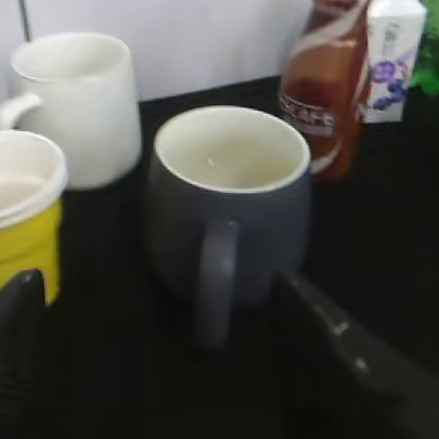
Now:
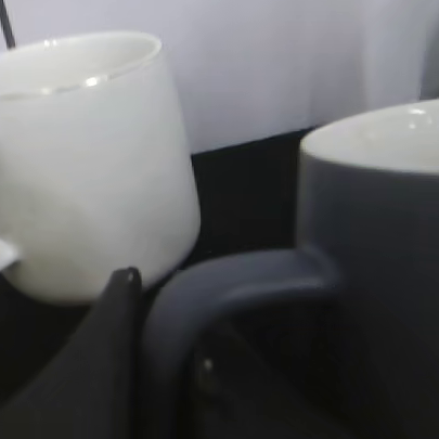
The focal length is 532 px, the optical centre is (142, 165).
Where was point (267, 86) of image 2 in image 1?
[185, 61]
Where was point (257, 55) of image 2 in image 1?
[181, 42]
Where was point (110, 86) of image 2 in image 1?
[105, 79]
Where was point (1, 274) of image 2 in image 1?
hidden
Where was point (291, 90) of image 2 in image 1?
[200, 64]
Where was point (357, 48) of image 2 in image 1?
[242, 40]
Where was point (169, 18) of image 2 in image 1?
[128, 17]
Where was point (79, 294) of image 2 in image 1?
[80, 185]
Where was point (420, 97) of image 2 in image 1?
[278, 71]
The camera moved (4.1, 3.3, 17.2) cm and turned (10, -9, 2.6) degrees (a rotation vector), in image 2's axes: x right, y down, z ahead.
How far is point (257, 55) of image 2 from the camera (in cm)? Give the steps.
Match in image 1: (181, 42)
Lens distortion: small
Without the rotation = (181, 42) rotated by (-10, 9, -2.6) degrees = (261, 132)
Shift in y = 132 − 55 = 77 px
Pixels from centre = 132 − 165 = -33 px
Depth = (focal length × move down − pixels from centre × move ahead) / shift = (532 × 3.3 − (-33) × 17.2) / 77 = (1755.6 − (-567.6)) / 77 = 2323.2 / 77 = 30.2 cm
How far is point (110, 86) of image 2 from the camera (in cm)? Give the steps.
Match in image 1: (105, 79)
Lens distortion: small
Without the rotation = (105, 79) rotated by (-10, 9, -2.6) degrees = (187, 173)
Shift in y = 173 − 86 = 87 px
Pixels from centre = 173 − 165 = 8 px
Depth = (focal length × move down − pixels from centre × move ahead) / shift = (532 × 3.3 − 8 × 17.2) / 87 = (1755.6 − 137.6) / 87 = 1618 / 87 = 18.6 cm
